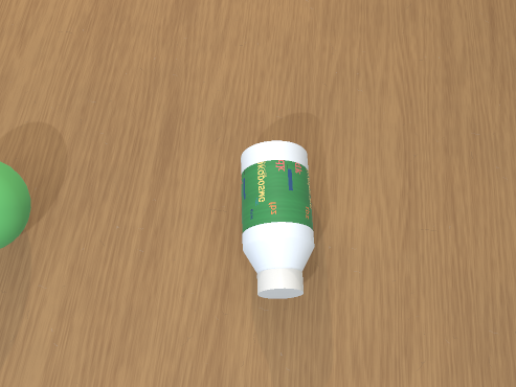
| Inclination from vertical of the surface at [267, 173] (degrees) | 74 |
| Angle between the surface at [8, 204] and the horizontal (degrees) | 64 |
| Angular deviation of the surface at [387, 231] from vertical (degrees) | 90 |
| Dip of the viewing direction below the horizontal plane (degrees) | 66 |
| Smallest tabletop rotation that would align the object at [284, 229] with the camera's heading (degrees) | 4 |
